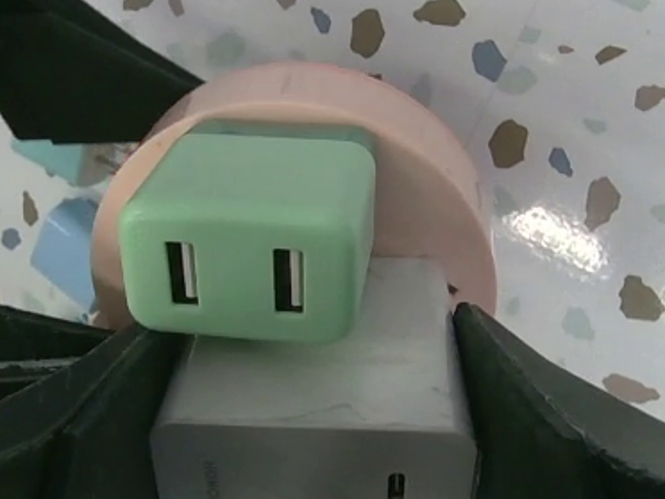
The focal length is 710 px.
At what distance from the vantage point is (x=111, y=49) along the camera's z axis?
0.621 feet

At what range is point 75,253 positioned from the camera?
1.119 feet

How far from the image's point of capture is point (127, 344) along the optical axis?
0.116 m

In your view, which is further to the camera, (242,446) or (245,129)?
(245,129)

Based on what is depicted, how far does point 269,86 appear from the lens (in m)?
0.154

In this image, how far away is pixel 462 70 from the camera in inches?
10.59

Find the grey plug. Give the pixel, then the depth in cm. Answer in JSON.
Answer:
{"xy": [319, 440], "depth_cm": 11.5}

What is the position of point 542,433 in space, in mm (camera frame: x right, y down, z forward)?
(26, 23, 87)

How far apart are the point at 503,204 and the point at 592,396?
19.1 cm

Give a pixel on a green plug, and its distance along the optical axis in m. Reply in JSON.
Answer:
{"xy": [247, 235], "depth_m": 0.112}

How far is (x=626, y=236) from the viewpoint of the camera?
10.40 inches

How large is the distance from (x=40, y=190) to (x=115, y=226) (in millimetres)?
236

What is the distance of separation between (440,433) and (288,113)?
0.237 ft

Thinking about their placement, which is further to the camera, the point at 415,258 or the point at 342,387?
the point at 415,258

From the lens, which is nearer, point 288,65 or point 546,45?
point 288,65

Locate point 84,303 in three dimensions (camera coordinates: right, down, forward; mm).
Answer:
(-123, 27, 348)

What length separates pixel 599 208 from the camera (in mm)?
265

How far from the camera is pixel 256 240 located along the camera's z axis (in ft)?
0.368

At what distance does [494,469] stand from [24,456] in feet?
0.232
